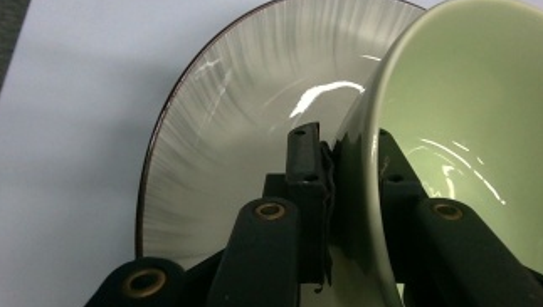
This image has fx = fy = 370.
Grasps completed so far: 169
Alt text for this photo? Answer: A black gripper holds the rim of a pale green bowl over a light dish with a dark edge.
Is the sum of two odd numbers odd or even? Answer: The sum of two odd numbers is always even.
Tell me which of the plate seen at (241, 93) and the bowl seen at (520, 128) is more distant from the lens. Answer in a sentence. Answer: The bowl is the farther one.
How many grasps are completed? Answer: 169 grasps
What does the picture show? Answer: It shows a glossy green bowl between black gripper jaws, with a pale, streaked dish on a white surface.
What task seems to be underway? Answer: The gripper seems to be picking up or placing a bowl by its rim.
